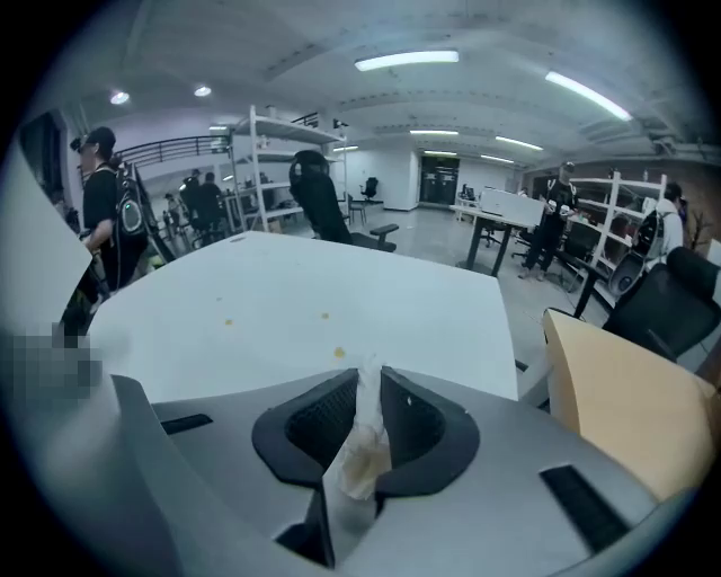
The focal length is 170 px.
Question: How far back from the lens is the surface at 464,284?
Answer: 247 mm.

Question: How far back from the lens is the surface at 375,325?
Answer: 174 mm.

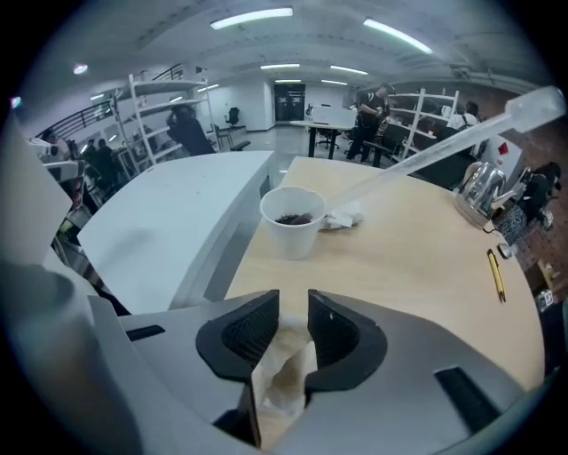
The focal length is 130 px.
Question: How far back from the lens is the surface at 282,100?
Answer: 4828 mm.

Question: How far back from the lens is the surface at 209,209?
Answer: 238 mm.

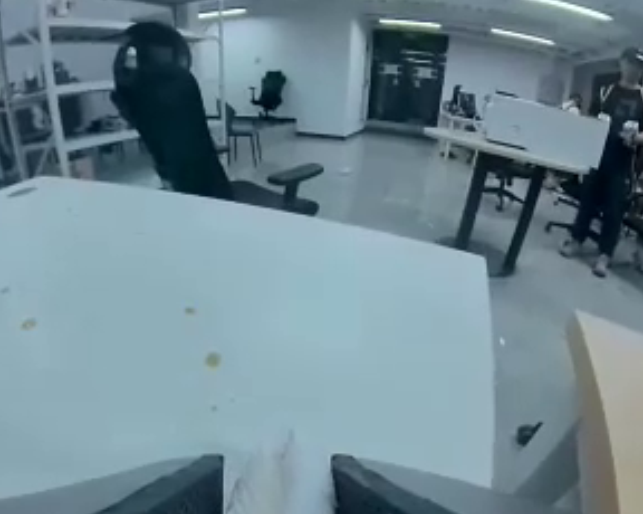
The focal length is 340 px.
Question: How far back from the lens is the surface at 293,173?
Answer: 1177 mm.

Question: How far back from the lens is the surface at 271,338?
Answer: 202 mm.

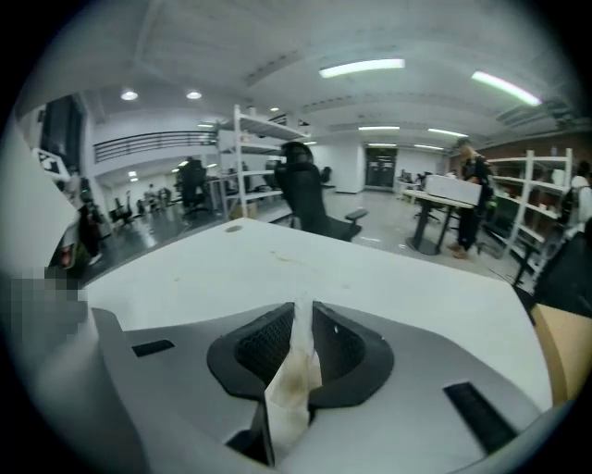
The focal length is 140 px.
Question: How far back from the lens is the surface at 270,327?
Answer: 75 mm.

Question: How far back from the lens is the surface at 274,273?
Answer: 218 mm.

